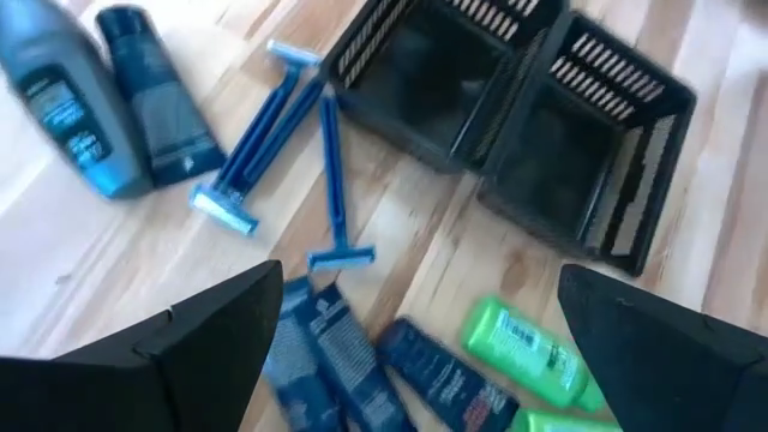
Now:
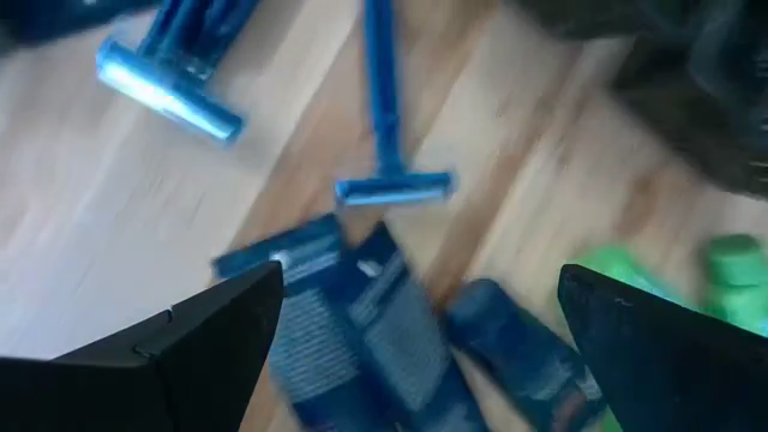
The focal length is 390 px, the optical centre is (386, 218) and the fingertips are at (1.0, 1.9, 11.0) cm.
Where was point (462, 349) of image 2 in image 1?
[389, 361]
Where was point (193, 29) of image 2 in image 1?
[237, 177]
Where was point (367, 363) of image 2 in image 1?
[321, 359]
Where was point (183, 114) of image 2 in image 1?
[227, 220]
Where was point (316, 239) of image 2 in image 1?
[296, 290]
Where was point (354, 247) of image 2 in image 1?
[316, 294]
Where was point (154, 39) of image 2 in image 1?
[218, 183]
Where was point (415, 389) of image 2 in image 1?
[352, 378]
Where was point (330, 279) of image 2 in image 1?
[300, 310]
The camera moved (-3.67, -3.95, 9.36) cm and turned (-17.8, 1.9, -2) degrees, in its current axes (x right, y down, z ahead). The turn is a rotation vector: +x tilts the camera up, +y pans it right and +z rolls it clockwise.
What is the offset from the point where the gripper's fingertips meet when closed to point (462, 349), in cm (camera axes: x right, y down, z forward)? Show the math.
Same point in image 1: (389, 361)
Lens distortion: small
Corrected for the turn = (389, 361) rotated by (17.8, -1.9, 2) degrees = (374, 234)
Shift in y = 234 - 349 = -115 px
Pixels from centre = 234 - 218 = 16 px
Depth = (focal length * move down - pixels from centre * move ahead) / shift = (390 * (-3.95) - 16 * 9.36) / (-115) = (-1540.5 - 149.76) / (-115) = -1690.26 / (-115) = 14.7 cm
Right of the camera = (x - centre x) * depth / focal length = (462 - 386) * 14.7 / 390 = 2.9 cm
Down from the camera = (y - centre y) * depth / focal length = (349 - 218) * 14.7 / 390 = 4.9 cm
Offset = (right, down, depth) - fingertips = (2.9, 4.9, 14.7) - (1.0, 1.9, 11.0) = (1.9, 3.0, 3.7) cm
Would the fingertips close on that exact spot? no
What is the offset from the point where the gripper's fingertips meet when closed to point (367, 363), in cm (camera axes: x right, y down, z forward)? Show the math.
Same point in image 1: (321, 359)
Lens distortion: small
Corrected for the turn = (321, 359) rotated by (17.8, -1.9, 2) degrees = (309, 230)
Shift in y = 230 - 363 = -133 px
Pixels from centre = 230 - 218 = 12 px
Depth = (focal length * move down - pixels from centre * move ahead) / shift = (390 * (-3.95) - 12 * 9.36) / (-133) = (-1540.5 - 112.32) / (-133) = -1652.82 / (-133) = 12.4 cm
Right of the camera = (x - centre x) * depth / focal length = (367 - 386) * 12.4 / 390 = -0.6 cm
Down from the camera = (y - centre y) * depth / focal length = (363 - 218) * 12.4 / 390 = 4.6 cm
Offset = (right, down, depth) - fingertips = (-0.6, 4.6, 12.4) - (1.0, 1.9, 11.0) = (-1.6, 2.7, 1.4) cm
Would the fingertips close on that exact spot? no
